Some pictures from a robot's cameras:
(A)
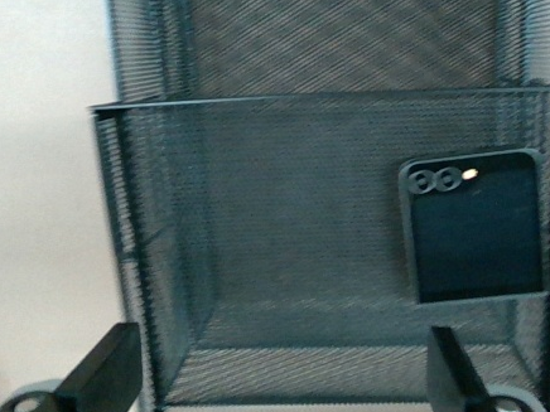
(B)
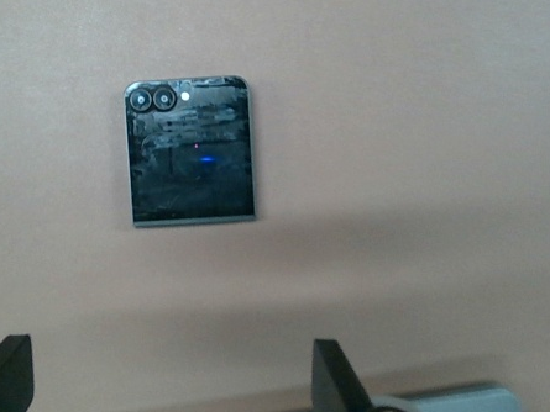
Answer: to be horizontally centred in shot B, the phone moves right.
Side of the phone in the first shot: right.
